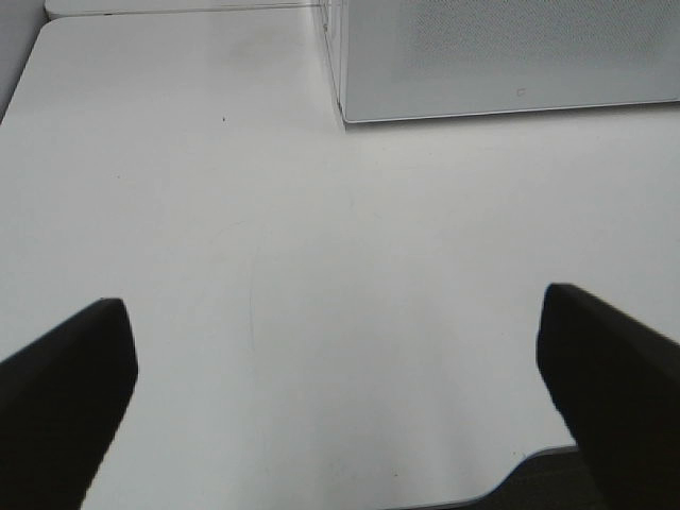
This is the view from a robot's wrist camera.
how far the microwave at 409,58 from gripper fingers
16.0 in
